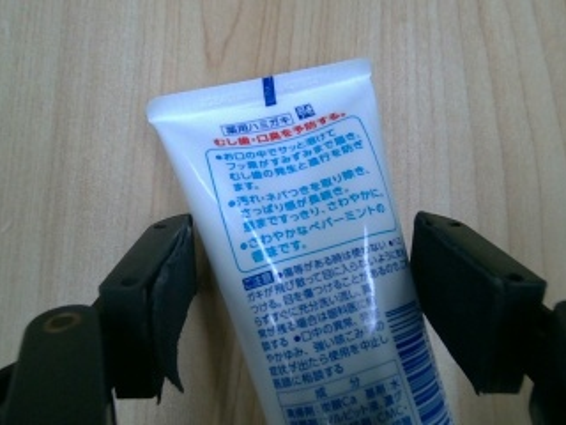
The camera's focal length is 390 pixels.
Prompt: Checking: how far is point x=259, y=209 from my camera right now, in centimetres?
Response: 8.9 centimetres

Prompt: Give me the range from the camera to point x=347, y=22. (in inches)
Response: 4.5 inches

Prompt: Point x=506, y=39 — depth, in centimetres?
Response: 12.3 centimetres

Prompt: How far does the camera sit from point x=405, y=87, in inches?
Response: 4.6 inches

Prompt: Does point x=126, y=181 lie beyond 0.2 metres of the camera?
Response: nope

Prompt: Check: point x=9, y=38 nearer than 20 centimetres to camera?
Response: yep

